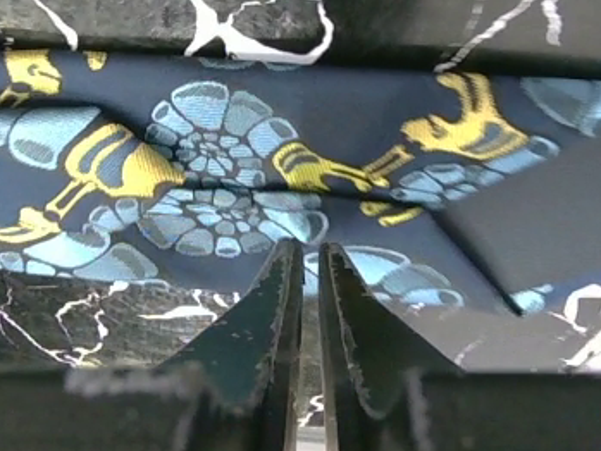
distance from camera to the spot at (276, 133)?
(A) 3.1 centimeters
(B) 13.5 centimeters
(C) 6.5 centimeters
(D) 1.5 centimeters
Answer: B
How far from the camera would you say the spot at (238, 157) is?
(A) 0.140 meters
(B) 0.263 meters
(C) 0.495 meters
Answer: A
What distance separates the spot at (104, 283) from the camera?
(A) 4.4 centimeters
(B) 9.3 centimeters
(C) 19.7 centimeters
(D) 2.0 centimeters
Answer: C
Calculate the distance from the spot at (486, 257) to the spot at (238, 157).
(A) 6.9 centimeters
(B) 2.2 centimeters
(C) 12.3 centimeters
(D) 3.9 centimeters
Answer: A
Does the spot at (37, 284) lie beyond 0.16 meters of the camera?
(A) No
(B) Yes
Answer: B
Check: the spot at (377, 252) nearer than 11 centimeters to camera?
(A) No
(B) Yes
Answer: A
